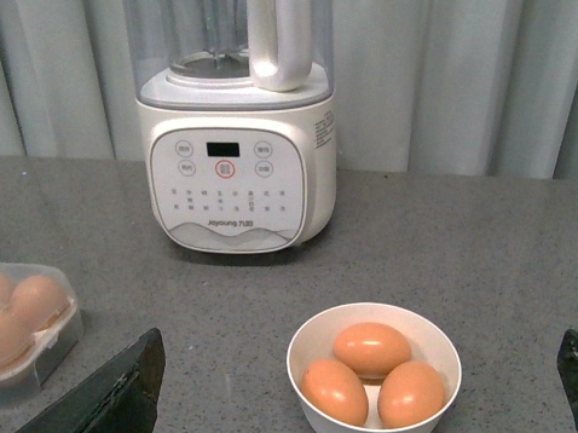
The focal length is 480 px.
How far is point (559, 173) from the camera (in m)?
0.736
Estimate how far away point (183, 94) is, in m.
0.443
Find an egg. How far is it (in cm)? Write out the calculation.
Pixel: (331, 387)
Endpoints: (305, 369), (368, 411)
Span in the image = √((368 − 305)² + (411 − 369)²) = 76 px
Physical span ≈ 4.9 cm
Depth = focal length × physical span ÷ span in the image = 480 × 4.9 ÷ 76 = 30.9 cm
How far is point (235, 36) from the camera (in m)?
0.516
